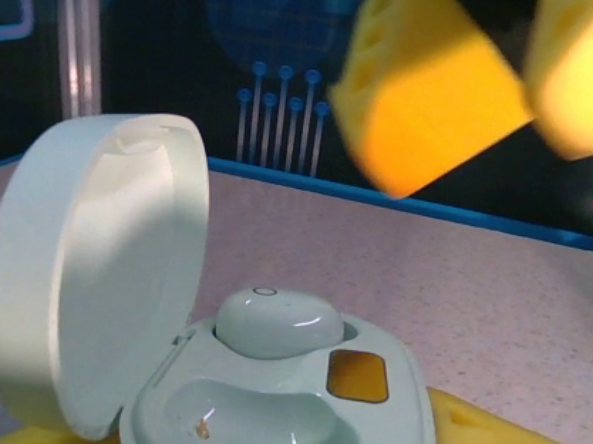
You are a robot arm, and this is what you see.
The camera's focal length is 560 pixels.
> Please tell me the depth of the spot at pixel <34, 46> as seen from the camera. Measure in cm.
72.7
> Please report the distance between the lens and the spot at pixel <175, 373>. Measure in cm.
7.4
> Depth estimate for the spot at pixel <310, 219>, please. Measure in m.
0.620
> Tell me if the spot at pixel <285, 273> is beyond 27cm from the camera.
Yes.
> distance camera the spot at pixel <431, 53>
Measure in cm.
13.9
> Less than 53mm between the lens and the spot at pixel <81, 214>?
No.
